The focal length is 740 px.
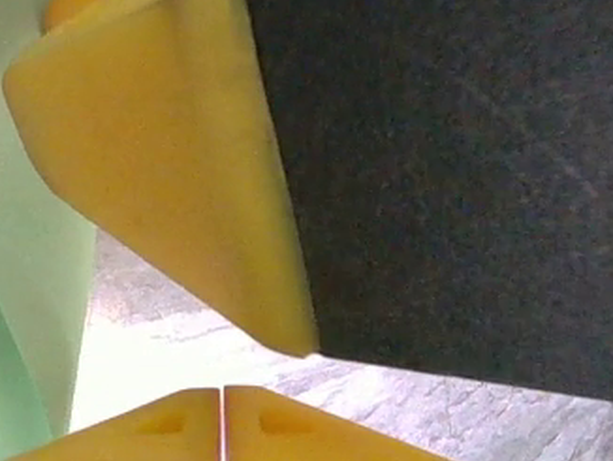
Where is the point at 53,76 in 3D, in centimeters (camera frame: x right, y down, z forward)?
(-2.4, -1.5, 6.7)

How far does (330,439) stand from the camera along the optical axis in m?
0.077

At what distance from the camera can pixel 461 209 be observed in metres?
0.057

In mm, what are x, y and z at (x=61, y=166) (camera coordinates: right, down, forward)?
(-26, -7, 75)

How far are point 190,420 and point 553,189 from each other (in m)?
0.046

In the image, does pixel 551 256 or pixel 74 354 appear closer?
pixel 551 256

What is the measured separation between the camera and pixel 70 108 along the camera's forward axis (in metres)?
0.068

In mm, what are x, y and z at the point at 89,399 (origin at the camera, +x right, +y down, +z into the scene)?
(-35, 27, 119)

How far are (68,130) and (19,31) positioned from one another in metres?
0.034

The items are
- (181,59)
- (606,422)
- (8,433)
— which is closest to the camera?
(181,59)

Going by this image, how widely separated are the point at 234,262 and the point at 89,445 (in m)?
0.027

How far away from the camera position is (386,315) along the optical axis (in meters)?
0.063

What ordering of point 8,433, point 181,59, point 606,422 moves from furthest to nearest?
point 606,422 > point 8,433 > point 181,59

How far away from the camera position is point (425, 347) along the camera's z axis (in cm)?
6.4

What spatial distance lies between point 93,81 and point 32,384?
0.063 m

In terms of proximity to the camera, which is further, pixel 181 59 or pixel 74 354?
pixel 74 354

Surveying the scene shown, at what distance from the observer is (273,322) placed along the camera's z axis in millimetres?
65

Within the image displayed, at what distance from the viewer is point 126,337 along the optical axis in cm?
12.3

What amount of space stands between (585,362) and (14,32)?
0.078 m

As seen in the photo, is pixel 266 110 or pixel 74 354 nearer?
pixel 266 110

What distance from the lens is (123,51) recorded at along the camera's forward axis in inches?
2.27

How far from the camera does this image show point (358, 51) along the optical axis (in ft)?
0.166

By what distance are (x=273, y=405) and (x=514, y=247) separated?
0.038m
